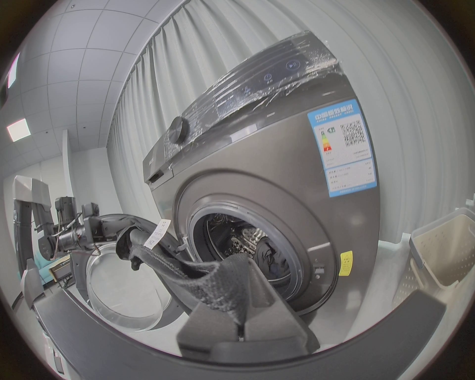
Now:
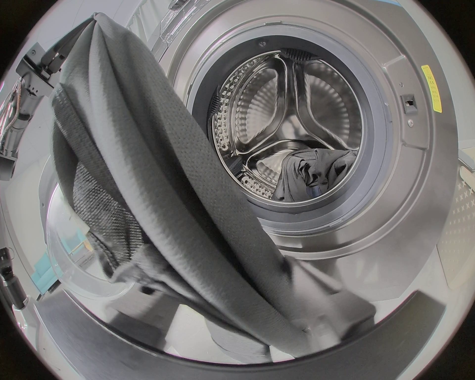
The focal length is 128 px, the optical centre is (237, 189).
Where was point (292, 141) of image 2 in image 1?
hidden
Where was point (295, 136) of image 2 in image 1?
hidden
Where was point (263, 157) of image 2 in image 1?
[246, 227]
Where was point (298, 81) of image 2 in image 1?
hidden
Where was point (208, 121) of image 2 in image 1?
[204, 225]
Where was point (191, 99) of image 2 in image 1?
[193, 222]
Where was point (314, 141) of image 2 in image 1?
hidden
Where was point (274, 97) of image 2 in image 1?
hidden
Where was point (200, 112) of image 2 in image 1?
[198, 226]
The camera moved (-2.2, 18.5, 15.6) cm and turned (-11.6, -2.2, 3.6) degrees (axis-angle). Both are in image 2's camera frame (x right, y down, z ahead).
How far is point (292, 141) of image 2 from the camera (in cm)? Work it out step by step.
Same point in image 1: hidden, so can't triangulate
Depth ≈ 39.9 cm
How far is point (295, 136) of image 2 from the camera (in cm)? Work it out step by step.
Same point in image 1: hidden, so can't triangulate
Depth ≈ 38.6 cm
